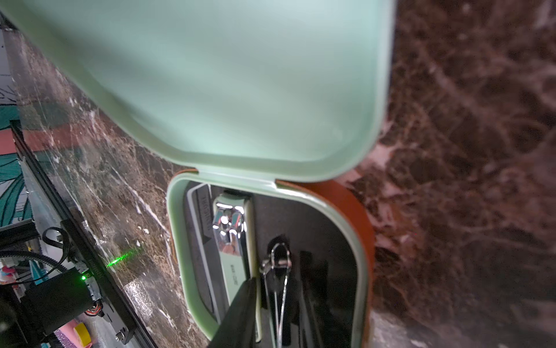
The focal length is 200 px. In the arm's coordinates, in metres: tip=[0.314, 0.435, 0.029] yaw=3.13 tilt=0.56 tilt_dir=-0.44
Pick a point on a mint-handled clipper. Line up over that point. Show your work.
Mint-handled clipper: at (232, 250)
Going straight down, the gripper lands at: (276, 290)
Gap right in the image ≈ -0.018 m
Gap up in the image ≈ 0.020 m
Image right, in the arm's axes = (cos(yaw), sin(yaw)) = (cos(3.13), sin(3.13)) = (-1.000, 0.012)
Image up, in the arm's axes = (-sin(yaw), cos(yaw)) = (-0.012, -1.000)
Move = gap right * image right + gap up * image up = -0.018 * (-1.000, 0.012) + 0.020 * (-0.012, -1.000) = (0.018, -0.020) m
Target = tip + move = (0.314, 0.435) + (0.018, -0.020) = (0.332, 0.415) m
Length of the move = sqrt(0.018^2 + (-0.020)^2) = 0.027 m
Already lined up (within 0.02 m)? 0.027 >= 0.02, so no
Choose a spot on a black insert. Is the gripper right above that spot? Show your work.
Black insert: at (300, 216)
Going straight down, the gripper lands at: (276, 290)
Gap right in the image ≈ 0.011 m
Gap up in the image ≈ 0.038 m
Image right, in the arm's axes = (cos(yaw), sin(yaw)) = (cos(3.13), sin(3.13)) = (-1.000, 0.012)
Image up, in the arm's axes = (-sin(yaw), cos(yaw)) = (-0.012, -1.000)
Move = gap right * image right + gap up * image up = 0.011 * (-1.000, 0.012) + 0.038 * (-0.012, -1.000) = (-0.011, -0.038) m
Target = tip + move = (0.314, 0.435) + (-0.011, -0.038) = (0.303, 0.397) m
Length of the move = sqrt((-0.011)^2 + (-0.038)^2) = 0.040 m
Lined up (within 0.02 m)? 0.040 >= 0.02, so no
